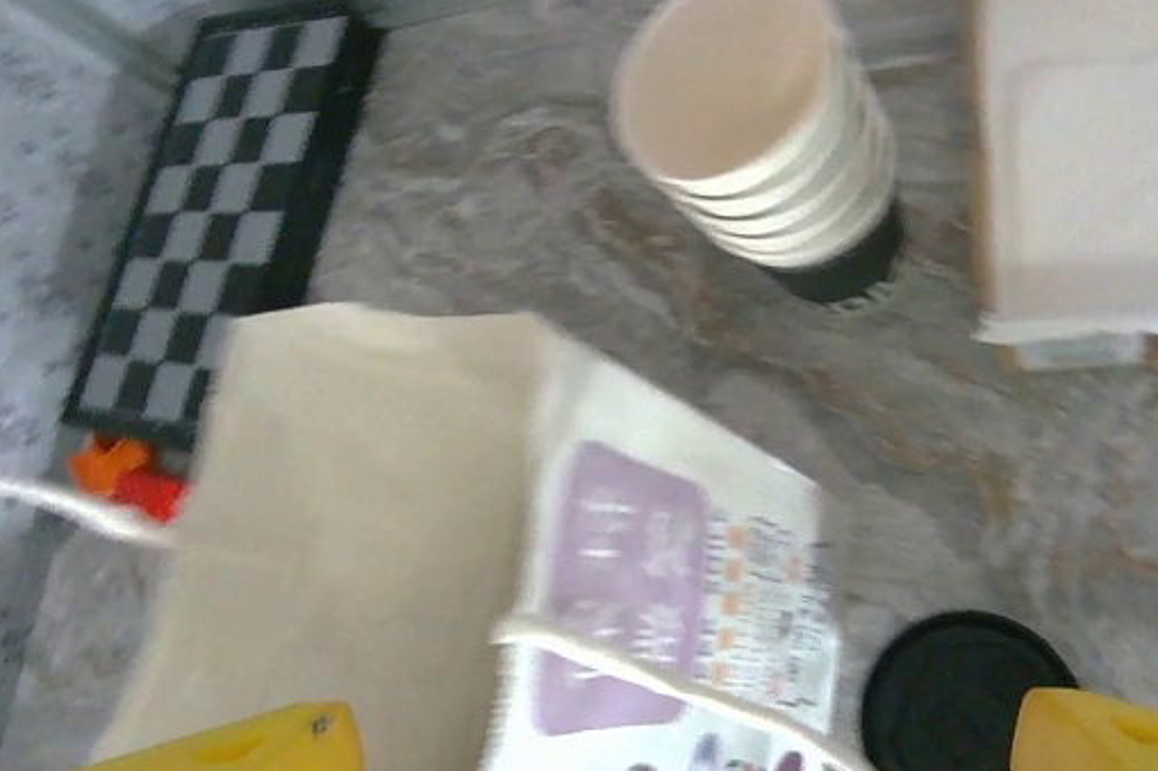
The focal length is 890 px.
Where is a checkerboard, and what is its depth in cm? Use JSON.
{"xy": [217, 249], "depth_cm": 65.2}
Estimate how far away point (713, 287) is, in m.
0.508
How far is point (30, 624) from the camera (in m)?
0.712
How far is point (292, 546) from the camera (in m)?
0.233
